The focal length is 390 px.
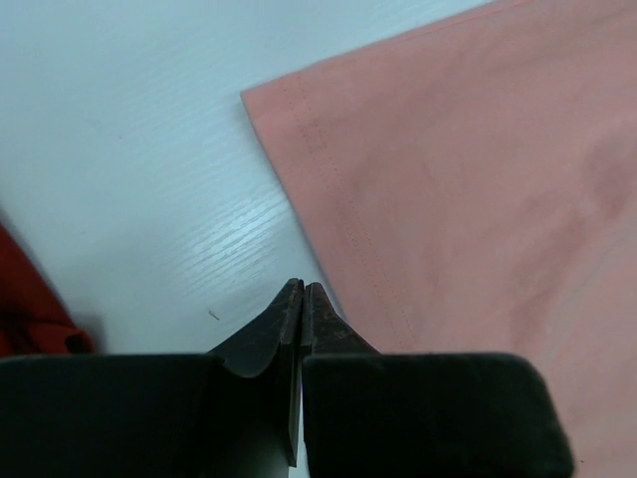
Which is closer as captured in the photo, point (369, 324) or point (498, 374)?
point (498, 374)

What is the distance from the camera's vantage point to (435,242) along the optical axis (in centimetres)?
18.1

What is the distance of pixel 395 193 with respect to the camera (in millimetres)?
178

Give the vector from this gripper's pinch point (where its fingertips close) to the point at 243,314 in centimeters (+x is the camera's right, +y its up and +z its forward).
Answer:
(-3.1, -1.7, 3.7)

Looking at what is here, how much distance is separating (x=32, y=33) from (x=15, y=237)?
0.09 m

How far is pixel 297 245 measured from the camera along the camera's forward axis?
0.597 ft

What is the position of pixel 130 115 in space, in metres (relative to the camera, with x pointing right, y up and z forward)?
(-0.086, 0.058, 0.174)

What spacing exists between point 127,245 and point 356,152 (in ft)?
0.38

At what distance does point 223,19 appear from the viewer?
0.17 m

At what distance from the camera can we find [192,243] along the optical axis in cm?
18.2

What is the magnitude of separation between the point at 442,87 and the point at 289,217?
90mm

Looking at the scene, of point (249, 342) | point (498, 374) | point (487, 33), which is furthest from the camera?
point (487, 33)

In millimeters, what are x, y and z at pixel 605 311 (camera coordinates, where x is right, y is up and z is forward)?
(136, -32, 185)

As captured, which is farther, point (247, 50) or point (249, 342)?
point (247, 50)

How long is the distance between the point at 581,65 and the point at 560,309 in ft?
0.36

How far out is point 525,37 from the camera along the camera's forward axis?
0.553ft

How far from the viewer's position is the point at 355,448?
1.15 inches

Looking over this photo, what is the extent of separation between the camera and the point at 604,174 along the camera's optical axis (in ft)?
0.58

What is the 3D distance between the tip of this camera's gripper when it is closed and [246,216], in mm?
51

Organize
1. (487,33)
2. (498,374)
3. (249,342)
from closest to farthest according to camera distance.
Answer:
(498,374), (249,342), (487,33)

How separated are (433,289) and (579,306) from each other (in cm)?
7.1

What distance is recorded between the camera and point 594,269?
0.18 meters

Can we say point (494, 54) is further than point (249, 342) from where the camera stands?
Yes

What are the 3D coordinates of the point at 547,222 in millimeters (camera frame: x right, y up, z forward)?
(105, 10, 180)

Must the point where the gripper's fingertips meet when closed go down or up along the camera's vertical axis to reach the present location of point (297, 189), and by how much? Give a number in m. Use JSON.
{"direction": "up", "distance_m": 0.041}

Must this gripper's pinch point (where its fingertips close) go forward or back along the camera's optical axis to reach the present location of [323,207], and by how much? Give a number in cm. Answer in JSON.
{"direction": "forward", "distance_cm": 2.9}

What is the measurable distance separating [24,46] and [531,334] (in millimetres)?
267
